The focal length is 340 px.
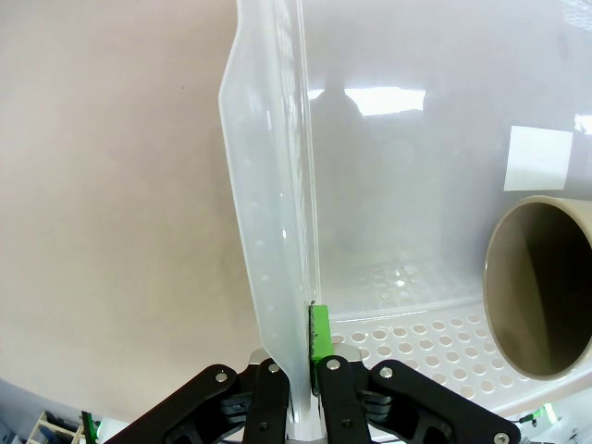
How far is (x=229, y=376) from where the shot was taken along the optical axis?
0.094 m

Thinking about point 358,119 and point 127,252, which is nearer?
point 358,119

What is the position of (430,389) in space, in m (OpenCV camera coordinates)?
(0.039, 0.047, 0.083)

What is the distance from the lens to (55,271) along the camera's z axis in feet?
0.645

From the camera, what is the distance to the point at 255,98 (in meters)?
0.072

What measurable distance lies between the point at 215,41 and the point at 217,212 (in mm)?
86

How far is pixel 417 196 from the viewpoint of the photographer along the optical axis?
0.165 meters

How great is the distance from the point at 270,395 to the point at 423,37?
0.156 metres

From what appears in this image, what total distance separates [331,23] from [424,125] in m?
0.065

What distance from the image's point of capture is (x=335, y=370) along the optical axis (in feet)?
0.311

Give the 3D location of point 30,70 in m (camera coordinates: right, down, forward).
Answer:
(-0.154, -0.090, 0.134)

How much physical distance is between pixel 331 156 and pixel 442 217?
7.0cm

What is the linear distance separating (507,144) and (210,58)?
156 millimetres

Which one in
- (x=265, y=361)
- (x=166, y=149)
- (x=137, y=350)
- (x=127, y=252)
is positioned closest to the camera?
(x=265, y=361)

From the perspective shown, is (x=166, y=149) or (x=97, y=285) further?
(x=97, y=285)

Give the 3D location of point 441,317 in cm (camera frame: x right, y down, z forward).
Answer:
(9.2, 5.8, 19.3)

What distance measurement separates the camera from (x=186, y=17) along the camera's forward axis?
128 millimetres

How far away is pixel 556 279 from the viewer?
0.567ft

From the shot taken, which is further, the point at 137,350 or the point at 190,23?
the point at 137,350

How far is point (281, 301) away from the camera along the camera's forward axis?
0.286ft

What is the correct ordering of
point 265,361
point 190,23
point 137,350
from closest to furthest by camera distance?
point 265,361 → point 190,23 → point 137,350

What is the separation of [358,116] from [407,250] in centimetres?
8.0

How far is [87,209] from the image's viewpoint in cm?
17.4
